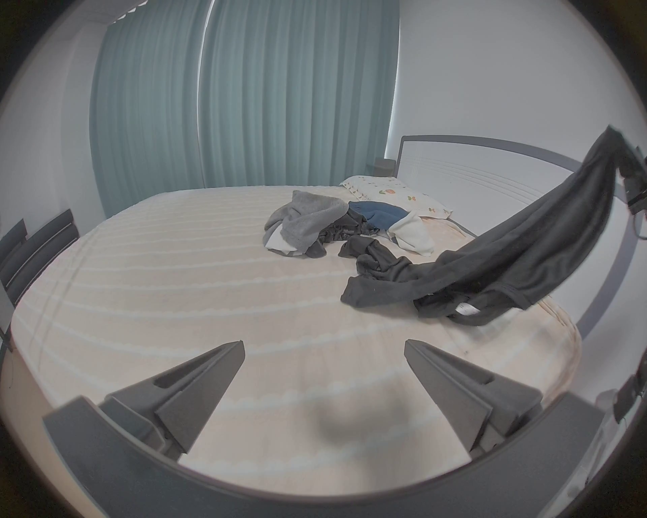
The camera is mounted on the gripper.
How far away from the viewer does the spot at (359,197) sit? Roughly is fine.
95 cm
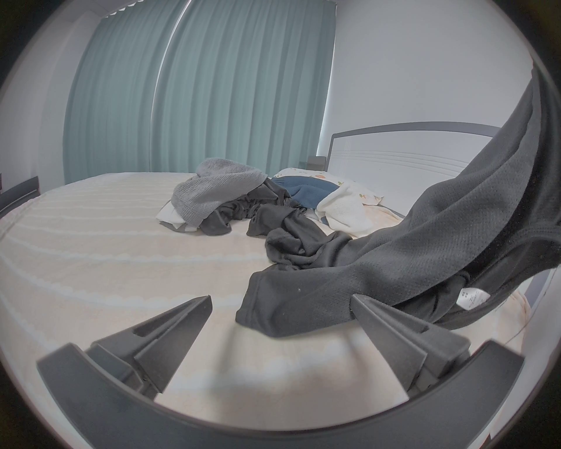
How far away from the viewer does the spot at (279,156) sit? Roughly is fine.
146 cm
